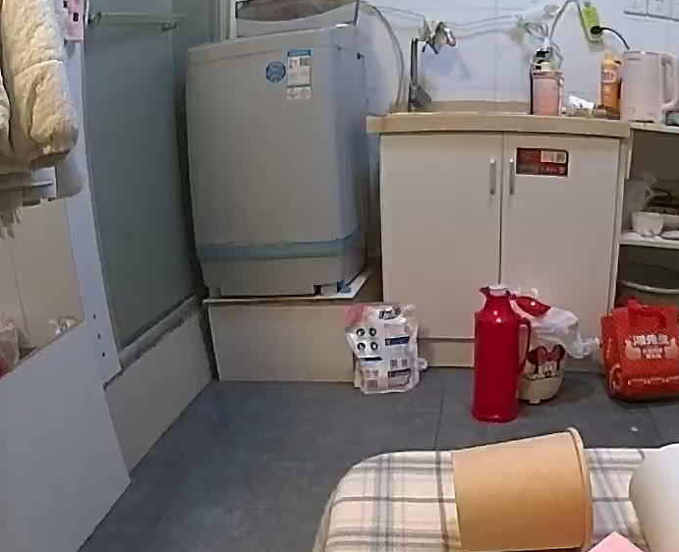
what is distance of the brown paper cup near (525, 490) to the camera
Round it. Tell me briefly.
The camera sees the brown paper cup near (525, 490) at a depth of 0.4 meters.
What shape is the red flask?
Tall and roughly cylindrical
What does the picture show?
A small tiled room with a washing machine, a sink cabinet, a red flask on the floor and a plaid-covered surface in front.
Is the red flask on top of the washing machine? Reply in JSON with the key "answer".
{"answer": "no"}
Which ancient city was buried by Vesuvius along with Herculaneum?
Pompeii was buried when Vesuvius erupted in AD 79.
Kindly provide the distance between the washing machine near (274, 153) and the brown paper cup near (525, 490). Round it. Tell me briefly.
The washing machine near (274, 153) and the brown paper cup near (525, 490) are 1.5 meters apart.
